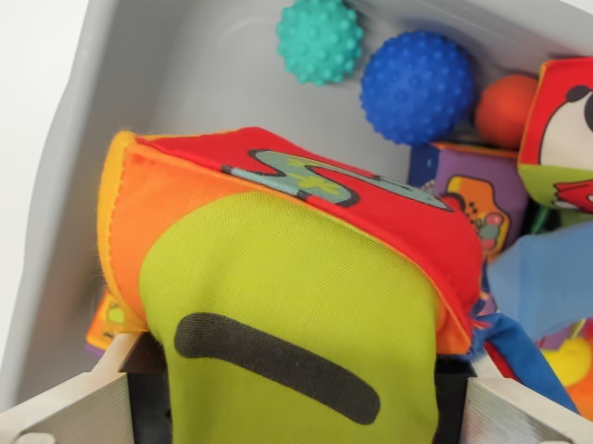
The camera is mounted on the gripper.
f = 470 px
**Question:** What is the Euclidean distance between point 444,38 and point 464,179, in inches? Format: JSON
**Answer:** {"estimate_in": 4.5}

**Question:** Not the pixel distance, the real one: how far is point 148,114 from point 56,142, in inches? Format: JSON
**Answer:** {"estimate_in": 4.0}

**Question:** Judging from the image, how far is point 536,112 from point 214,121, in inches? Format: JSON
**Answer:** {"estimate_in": 10.3}

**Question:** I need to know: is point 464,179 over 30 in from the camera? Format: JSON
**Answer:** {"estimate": false}

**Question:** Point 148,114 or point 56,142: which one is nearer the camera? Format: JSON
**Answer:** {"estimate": "point 56,142"}

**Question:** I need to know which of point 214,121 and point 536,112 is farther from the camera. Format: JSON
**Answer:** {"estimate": "point 214,121"}

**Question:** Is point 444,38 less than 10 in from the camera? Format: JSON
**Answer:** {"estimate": false}

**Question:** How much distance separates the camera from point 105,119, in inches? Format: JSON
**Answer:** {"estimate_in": 13.6}

